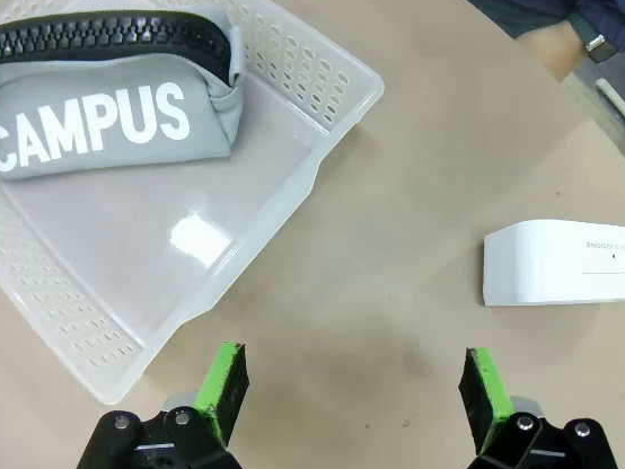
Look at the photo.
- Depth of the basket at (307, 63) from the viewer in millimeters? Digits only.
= 226
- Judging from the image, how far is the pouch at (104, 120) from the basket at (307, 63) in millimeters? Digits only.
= 126
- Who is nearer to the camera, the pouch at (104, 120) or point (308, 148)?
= pouch at (104, 120)
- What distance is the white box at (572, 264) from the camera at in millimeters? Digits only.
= 201
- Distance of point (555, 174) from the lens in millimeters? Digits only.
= 286
